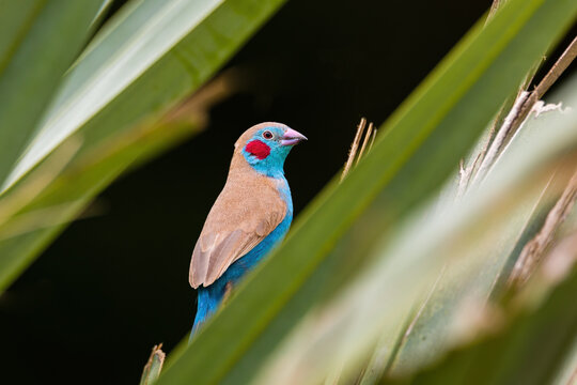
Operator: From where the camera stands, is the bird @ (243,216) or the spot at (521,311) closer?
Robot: The spot at (521,311) is closer to the camera.
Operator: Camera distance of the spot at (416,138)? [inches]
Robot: It's 11.5 inches away.
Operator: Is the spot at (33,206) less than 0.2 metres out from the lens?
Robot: no
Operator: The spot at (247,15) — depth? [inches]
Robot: Close to 12.8 inches.
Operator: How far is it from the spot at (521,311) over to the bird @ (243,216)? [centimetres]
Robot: approx 33.9 centimetres
